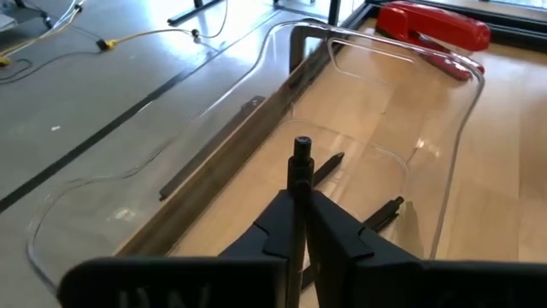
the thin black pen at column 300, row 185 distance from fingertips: 1.2 cm.
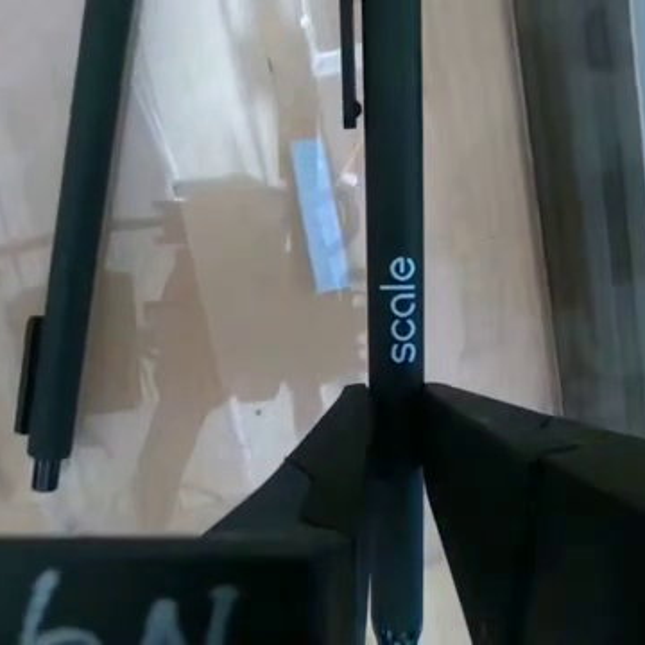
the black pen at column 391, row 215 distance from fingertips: 3.8 cm.
